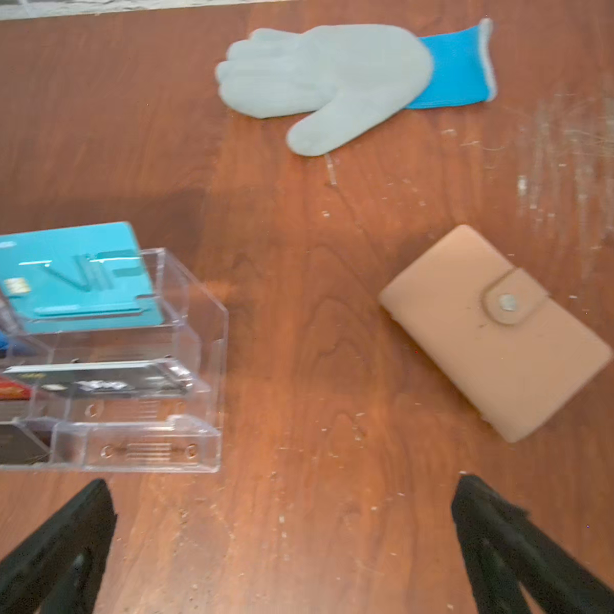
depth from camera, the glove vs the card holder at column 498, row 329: farther
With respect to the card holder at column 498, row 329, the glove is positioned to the left in the frame.
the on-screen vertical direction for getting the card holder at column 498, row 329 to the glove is up
